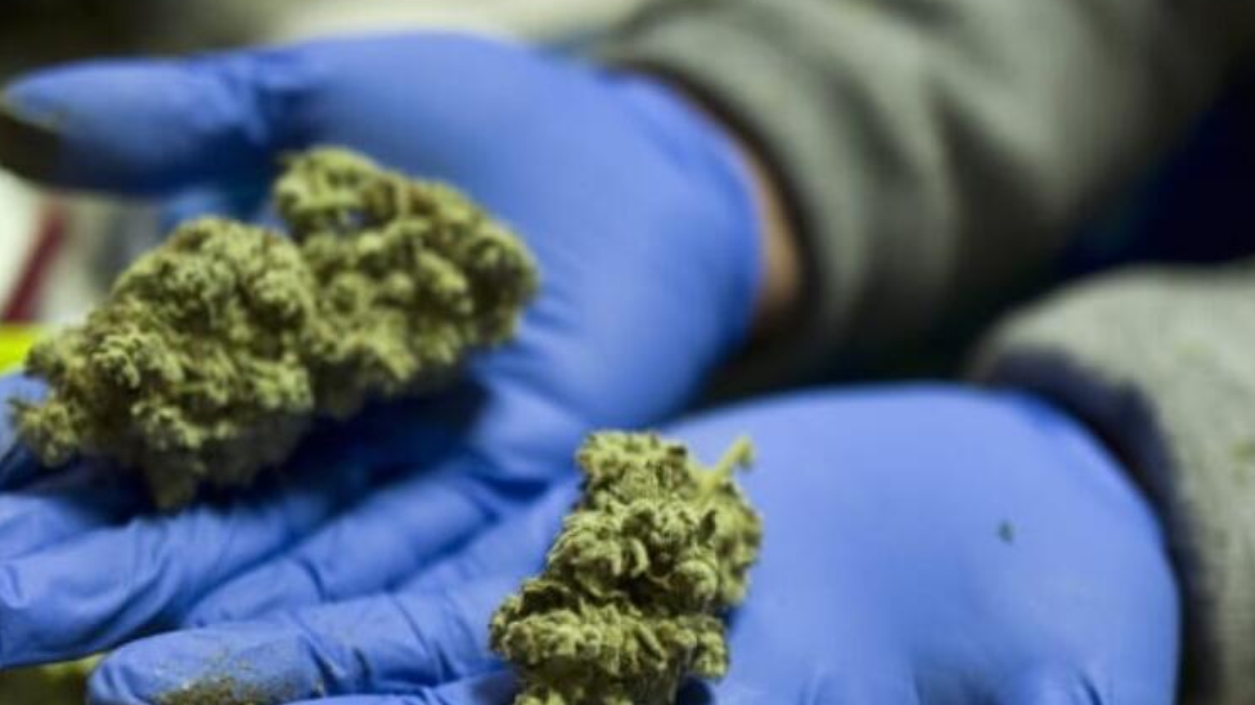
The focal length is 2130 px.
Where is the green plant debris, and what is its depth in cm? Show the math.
Location: (277, 326)
Edges: (24, 437), (508, 231)
Size in pixels = sqrt((508 - 24)**2 + (437 - 231)**2) = 526 px
Physical size ~ 8.4 cm
Distance = focal length * physical size / size in pixels = 2130 * 8.4 / 526 = 34.0 cm
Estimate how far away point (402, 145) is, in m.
0.396
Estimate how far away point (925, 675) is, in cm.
35.1
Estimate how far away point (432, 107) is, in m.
0.399
